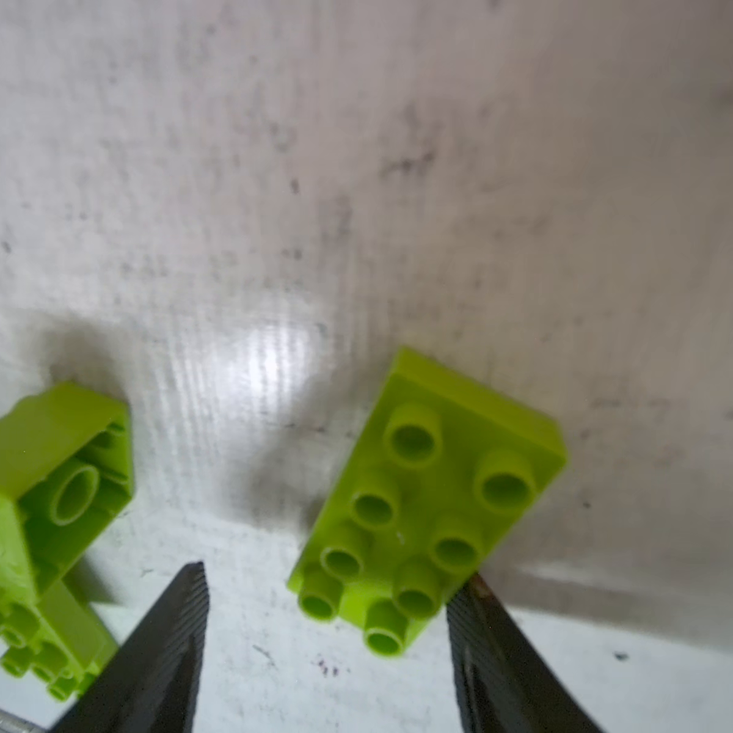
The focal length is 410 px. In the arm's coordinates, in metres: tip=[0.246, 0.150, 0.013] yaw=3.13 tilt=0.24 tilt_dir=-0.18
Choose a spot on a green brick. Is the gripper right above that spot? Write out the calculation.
Green brick: pixel (424, 507)
Where the gripper would land: (331, 592)
Offset right in the picture ≈ 0.019 m
Offset up in the picture ≈ 0.028 m
Picture right, in the arm's axes = (cos(yaw), sin(yaw)) = (cos(3.13), sin(3.13)) = (-1.000, 0.012)
Picture up, in the arm's axes = (-sin(yaw), cos(yaw)) = (-0.012, -1.000)
Move = offset right × picture right + offset up × picture up = 0.019 × (-1.000, 0.012) + 0.028 × (-0.012, -1.000) = (-0.019, -0.028) m
Goal = tip + move = (0.246, 0.150) + (-0.019, -0.028) = (0.227, 0.122) m
Distance to move = √((-0.019)² + (-0.028)²) = 0.034 m
Lined up (within 0.02 m)? 0.034 ≥ 0.02, so no
